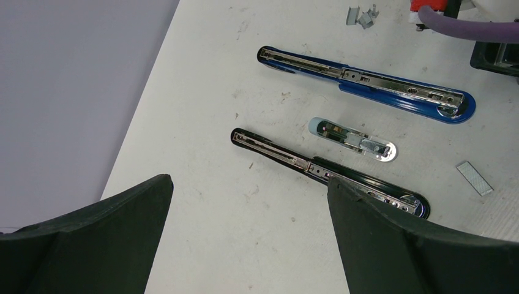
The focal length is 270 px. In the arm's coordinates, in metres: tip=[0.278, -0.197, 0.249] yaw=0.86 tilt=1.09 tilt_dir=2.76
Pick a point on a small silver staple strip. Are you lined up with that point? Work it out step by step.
Small silver staple strip: at (480, 184)
Where the gripper would land if it went straight down: (351, 180)
Error right in the image ≈ 0.132 m
Error up in the image ≈ -0.004 m
Image right, in the arm's axes = (cos(yaw), sin(yaw)) = (cos(0.86), sin(0.86)) = (0.652, 0.758)
Image up, in the arm's axes = (-sin(yaw), cos(yaw)) = (-0.758, 0.652)
Move = error right * image right + error up * image up = 0.132 * (0.652, 0.758) + (-0.004) * (-0.758, 0.652) = (0.089, 0.097) m
Goal = tip + move = (0.278, -0.197) + (0.089, 0.097) = (0.367, -0.100) m
Length of the move = sqrt(0.089^2 + 0.097^2) = 0.132 m
Lined up (within 0.02 m)? 0.132 >= 0.02, so no
